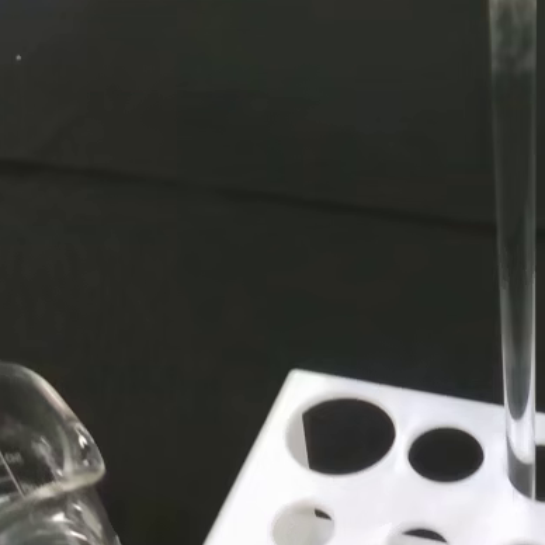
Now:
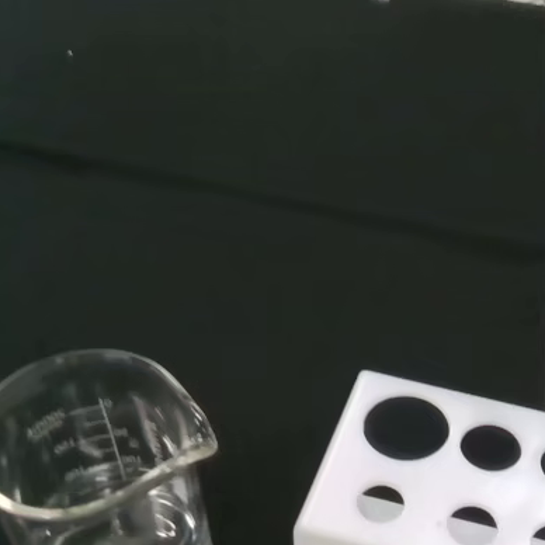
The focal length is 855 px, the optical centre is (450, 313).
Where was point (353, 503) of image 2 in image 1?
[268, 532]
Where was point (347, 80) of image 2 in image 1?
[314, 65]
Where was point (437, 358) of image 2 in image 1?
[409, 357]
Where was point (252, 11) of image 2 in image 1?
[214, 2]
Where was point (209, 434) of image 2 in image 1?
[96, 457]
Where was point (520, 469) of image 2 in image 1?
[481, 479]
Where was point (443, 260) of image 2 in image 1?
[417, 248]
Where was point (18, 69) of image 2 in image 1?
out of view
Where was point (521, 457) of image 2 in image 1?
[484, 464]
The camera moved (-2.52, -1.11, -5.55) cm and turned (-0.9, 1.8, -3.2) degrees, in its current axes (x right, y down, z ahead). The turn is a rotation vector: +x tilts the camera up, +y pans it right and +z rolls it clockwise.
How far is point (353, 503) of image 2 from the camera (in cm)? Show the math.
Match in image 1: (268, 532)
Lens distortion: small
Corrected for the turn = (268, 532) rotated by (0.9, -1.8, 3.2) degrees = (229, 508)
Parallax in x = 229 - 353 = -124 px
Pixels from centre = 229 - 450 = -221 px
Depth = (focal length * move right - pixels from centre * move ahead) / parallax = (855 * (-2.52) - (-221) * (-5.55)) / (-124) = (-2154.6 - 1226.55) / (-124) = -3381.15 / (-124) = 27.3 cm
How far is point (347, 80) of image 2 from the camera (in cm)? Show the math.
Match in image 1: (314, 65)
Lens distortion: small
Corrected for the turn = (314, 65) rotated by (0.9, -1.8, 3.2) degrees = (300, 41)
Parallax in x = 300 - 347 = -47 px
Pixels from centre = 300 - 450 = -150 px
Depth = (focal length * move right - pixels from centre * move ahead) / parallax = (855 * (-2.52) - (-150) * (-5.55)) / (-47) = (-2154.6 - 832.5) / (-47) = -2987.1 / (-47) = 63.6 cm
